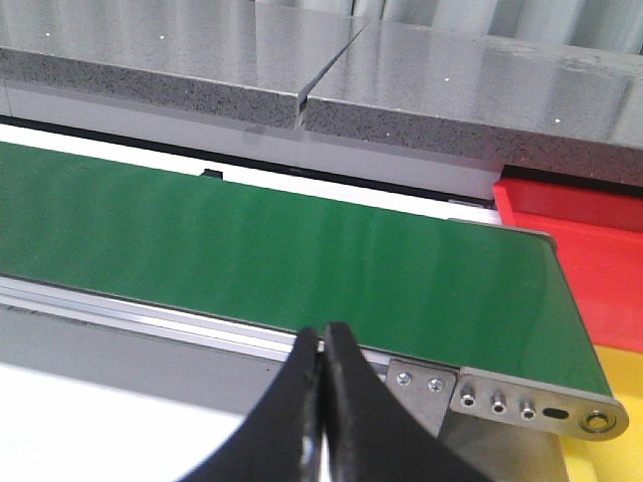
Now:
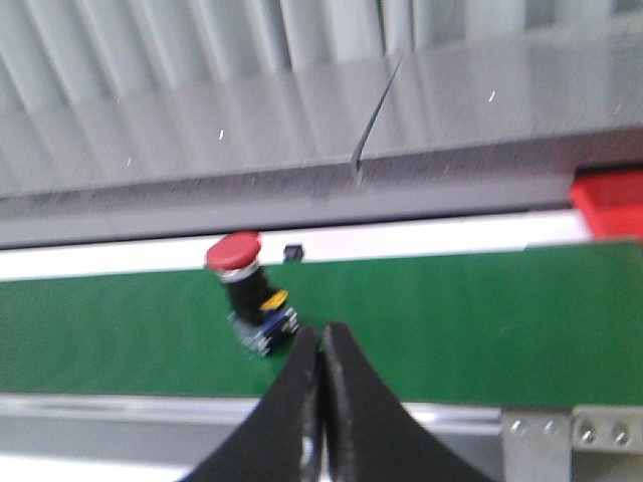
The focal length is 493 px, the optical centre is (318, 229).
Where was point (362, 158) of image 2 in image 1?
[309, 97]
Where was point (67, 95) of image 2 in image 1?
out of view
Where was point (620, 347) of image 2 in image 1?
[514, 324]
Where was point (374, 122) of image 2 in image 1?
[327, 70]
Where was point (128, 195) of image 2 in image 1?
[37, 69]
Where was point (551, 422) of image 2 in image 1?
[436, 379]
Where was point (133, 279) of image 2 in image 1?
[20, 154]
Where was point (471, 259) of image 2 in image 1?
[393, 218]
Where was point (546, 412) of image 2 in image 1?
[434, 368]
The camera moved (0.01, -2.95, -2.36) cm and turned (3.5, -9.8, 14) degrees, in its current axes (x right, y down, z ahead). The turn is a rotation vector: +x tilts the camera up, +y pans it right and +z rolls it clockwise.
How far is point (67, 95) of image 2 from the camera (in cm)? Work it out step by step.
In image 1: out of view, so can't triangulate
Depth ≈ 120.8 cm
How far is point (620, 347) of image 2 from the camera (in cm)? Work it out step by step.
In image 1: (514, 324)
Lens distortion: small
Without the rotation = (514, 324) rotated by (-3.5, 9.8, -14) degrees = (646, 299)
Shift in y = 299 − 347 = -48 px
Pixels from centre = 299 − 229 = 70 px
Depth = (focal length × move down − pixels from centre × move ahead) ÷ shift = (493 × (-2.95) − 70 × (-2.36)) ÷ (-48) = (-1454.35 − (-165.2)) ÷ (-48) = -1289.15 ÷ (-48) = 26.9 cm
